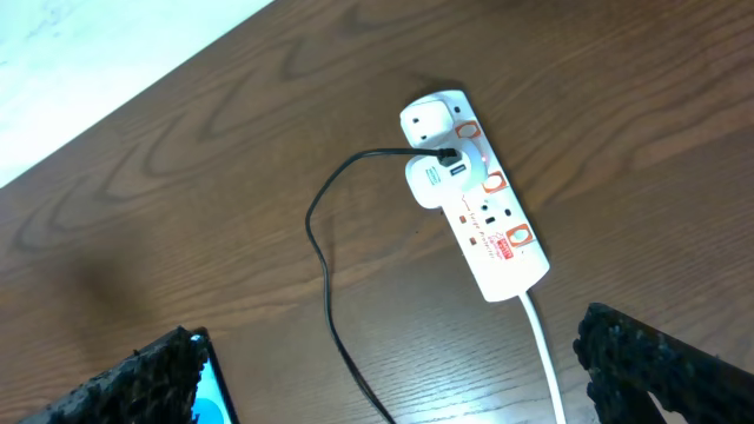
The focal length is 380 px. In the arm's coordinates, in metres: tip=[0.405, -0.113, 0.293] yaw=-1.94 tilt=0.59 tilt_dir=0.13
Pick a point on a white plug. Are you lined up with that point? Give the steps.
White plug: pixel (435, 180)
Where the gripper would land: (467, 269)
Offset right in the image: about -0.022 m
Offset up in the image: about 0.080 m
Image right, in the arm's axes = (cos(yaw), sin(yaw)) = (cos(-1.94), sin(-1.94)) = (-0.361, -0.933)
Image up, in the arm's axes = (-sin(yaw), cos(yaw)) = (0.933, -0.361)
Move = offset right * image right + offset up * image up = -0.022 * (-0.361, -0.933) + 0.080 * (0.933, -0.361) = (0.083, -0.008) m
Goal = tip + move = (0.405, -0.113) + (0.083, -0.008) = (0.488, -0.121) m
Distance to move = sqrt(0.083^2 + (-0.008)^2) = 0.083 m
Lined up (within 0.02 m)? 0.083 >= 0.02, so no
